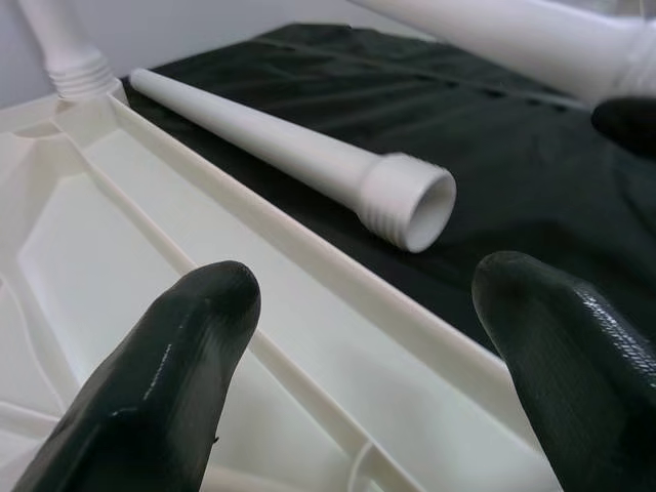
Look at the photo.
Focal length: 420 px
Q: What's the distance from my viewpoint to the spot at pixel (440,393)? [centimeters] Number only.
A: 15.3
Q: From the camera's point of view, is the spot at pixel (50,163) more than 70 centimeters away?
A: No.
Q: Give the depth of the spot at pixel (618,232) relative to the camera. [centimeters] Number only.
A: 24.7
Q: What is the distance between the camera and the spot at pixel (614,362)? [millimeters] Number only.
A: 60
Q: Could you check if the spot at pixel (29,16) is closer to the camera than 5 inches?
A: No.
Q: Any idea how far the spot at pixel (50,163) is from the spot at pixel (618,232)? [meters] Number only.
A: 0.402
